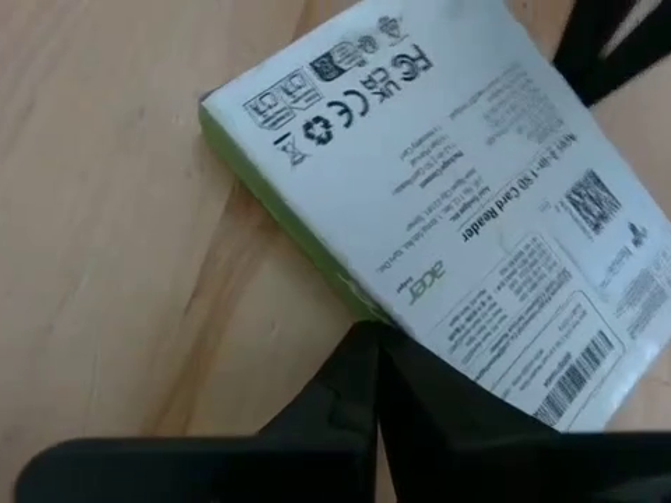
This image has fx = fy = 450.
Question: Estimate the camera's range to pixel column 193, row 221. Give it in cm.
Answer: about 10.4 centimeters

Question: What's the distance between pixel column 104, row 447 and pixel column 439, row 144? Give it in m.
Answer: about 0.084 meters

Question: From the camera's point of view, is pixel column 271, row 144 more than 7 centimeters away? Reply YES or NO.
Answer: YES

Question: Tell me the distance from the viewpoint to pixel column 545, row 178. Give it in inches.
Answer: about 4.2 inches

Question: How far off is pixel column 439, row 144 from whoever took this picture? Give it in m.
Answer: about 0.098 meters

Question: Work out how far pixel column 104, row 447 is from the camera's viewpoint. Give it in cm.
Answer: about 3.5 centimeters

